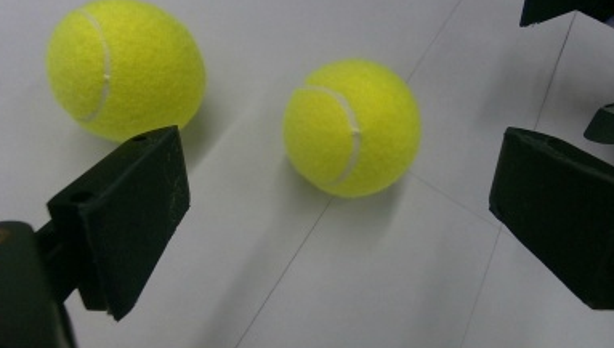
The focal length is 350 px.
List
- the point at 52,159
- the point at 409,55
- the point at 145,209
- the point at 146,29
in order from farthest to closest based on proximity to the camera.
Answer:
the point at 409,55, the point at 52,159, the point at 146,29, the point at 145,209

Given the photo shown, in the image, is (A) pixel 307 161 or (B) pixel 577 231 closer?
(B) pixel 577 231

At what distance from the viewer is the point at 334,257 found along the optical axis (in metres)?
0.18

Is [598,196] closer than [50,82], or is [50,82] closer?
[598,196]

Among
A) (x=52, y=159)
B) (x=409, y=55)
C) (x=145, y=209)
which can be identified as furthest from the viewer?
(x=409, y=55)

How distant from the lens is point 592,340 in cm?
17.8

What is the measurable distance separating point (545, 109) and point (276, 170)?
0.21 meters

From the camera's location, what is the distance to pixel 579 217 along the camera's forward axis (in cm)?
6.5

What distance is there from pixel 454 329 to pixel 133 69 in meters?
0.19

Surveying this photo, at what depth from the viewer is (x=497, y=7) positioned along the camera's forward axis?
0.977 feet

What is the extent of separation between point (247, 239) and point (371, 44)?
167 mm

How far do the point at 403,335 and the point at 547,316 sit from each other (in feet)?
0.27

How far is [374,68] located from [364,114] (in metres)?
0.03

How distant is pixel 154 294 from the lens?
0.517ft

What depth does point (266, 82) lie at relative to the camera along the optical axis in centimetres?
22.0

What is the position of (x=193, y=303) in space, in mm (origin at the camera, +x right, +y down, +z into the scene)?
(-51, 59, 158)

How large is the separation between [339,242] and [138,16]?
0.454 feet

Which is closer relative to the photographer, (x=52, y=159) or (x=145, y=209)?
(x=145, y=209)

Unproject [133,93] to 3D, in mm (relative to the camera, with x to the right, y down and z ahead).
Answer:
(-71, -33, 144)

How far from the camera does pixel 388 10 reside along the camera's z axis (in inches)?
10.71

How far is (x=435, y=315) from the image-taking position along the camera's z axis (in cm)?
17.3

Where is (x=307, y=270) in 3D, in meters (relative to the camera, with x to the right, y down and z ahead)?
(0.000, 0.048, 0.173)

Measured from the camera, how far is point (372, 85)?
14.7 centimetres
